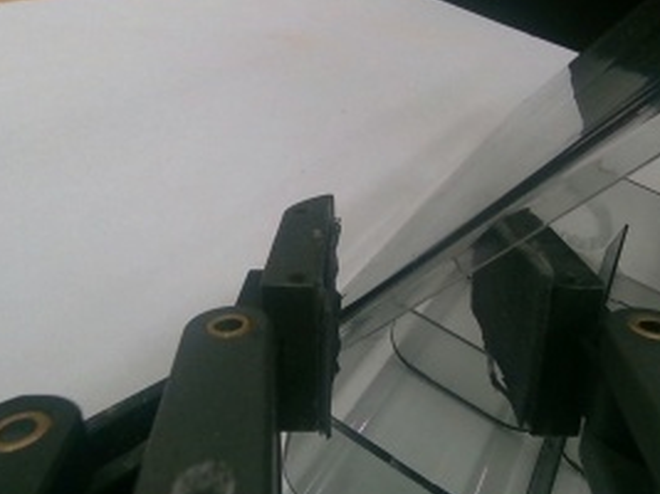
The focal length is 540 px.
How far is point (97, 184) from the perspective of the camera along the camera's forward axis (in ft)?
0.77

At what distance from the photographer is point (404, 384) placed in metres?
0.18

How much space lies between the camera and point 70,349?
17.0 cm

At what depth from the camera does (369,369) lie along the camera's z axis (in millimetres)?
183

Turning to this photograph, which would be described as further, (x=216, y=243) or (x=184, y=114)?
(x=184, y=114)

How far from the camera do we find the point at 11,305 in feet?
0.59

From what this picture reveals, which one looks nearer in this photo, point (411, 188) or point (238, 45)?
point (411, 188)

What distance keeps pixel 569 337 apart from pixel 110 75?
1.001ft

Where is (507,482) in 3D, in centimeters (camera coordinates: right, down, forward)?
(5.3, 7.1, 15.9)

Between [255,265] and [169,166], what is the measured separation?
75 mm

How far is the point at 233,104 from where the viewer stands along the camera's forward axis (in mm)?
308

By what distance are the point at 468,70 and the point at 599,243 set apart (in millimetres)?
220

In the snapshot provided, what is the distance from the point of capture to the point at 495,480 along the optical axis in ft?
0.52

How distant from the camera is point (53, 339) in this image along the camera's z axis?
172 mm

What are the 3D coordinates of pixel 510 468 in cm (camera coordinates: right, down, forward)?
(5.5, 6.8, 16.3)

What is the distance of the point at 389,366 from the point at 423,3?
18.27 inches

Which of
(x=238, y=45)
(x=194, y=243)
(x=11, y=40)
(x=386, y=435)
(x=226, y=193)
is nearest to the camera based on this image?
(x=386, y=435)

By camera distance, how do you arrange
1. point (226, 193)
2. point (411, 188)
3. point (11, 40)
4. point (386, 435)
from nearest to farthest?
point (386, 435) < point (226, 193) < point (411, 188) < point (11, 40)

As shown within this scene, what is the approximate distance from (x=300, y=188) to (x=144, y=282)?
0.297ft

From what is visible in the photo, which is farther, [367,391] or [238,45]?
[238,45]

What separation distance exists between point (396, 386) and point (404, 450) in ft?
0.07

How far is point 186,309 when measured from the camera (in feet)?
0.62

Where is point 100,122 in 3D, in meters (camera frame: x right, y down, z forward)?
(-0.114, -0.062, 0.270)
